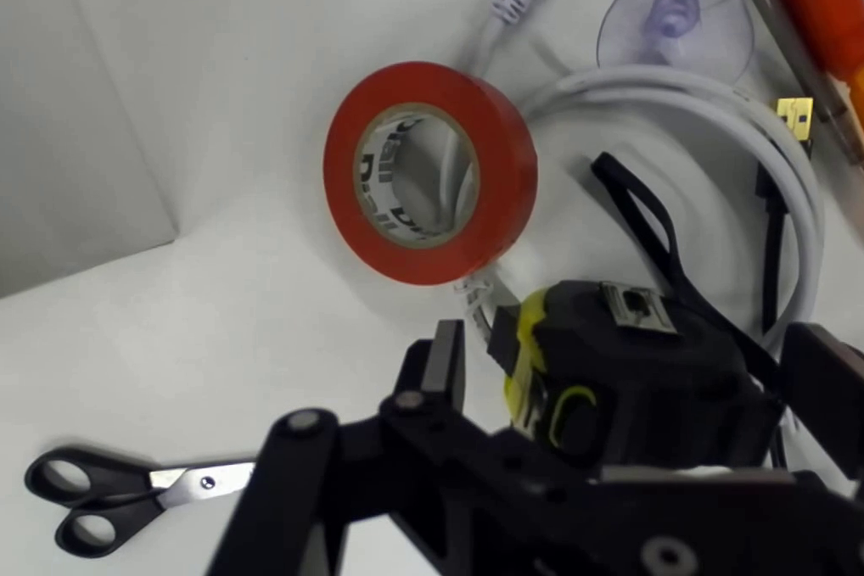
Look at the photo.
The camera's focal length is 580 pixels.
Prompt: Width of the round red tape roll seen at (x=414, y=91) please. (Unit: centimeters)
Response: Side to side, the width of the round red tape roll seen at (x=414, y=91) is about 6.7 cm.

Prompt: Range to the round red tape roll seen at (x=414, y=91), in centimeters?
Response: The round red tape roll seen at (x=414, y=91) is at a depth of 16.7 cm.

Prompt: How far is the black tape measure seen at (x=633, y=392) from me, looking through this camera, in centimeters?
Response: The z-distance from the camera to the black tape measure seen at (x=633, y=392) is 13.8 cm.

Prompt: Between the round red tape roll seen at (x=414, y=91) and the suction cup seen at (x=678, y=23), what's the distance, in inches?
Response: The vector from the round red tape roll seen at (x=414, y=91) to the suction cup seen at (x=678, y=23) has a length of 3.3 in.

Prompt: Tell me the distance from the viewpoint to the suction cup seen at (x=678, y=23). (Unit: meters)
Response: From the viewpoint of this photo, the suction cup seen at (x=678, y=23) is 0.178 m away.

